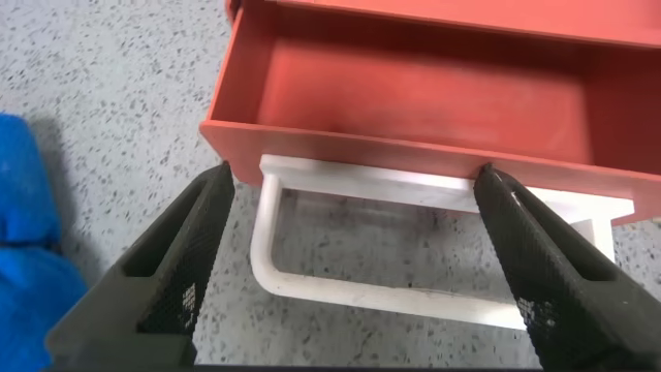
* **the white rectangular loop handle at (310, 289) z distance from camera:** 136 mm
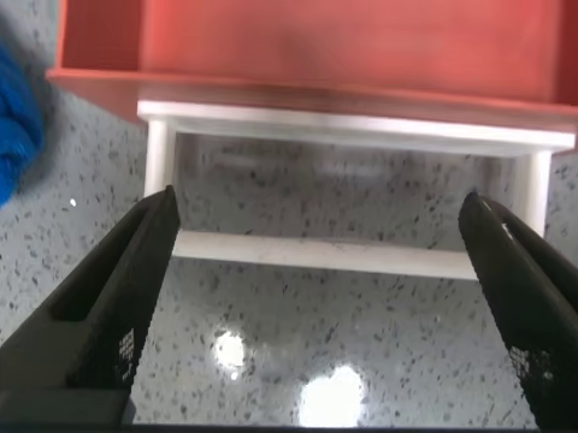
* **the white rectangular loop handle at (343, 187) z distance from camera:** 180 mm
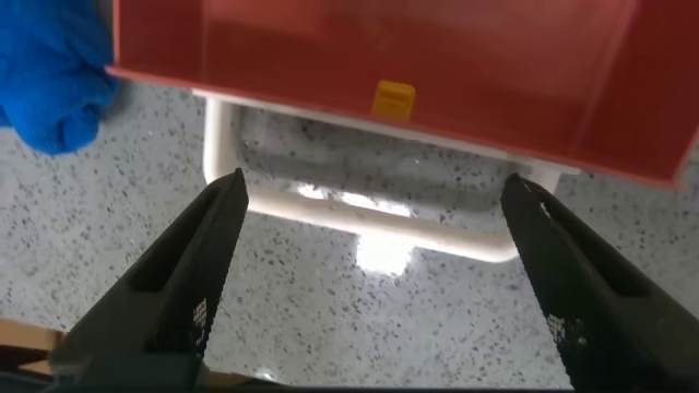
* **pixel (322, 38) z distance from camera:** 168 mm
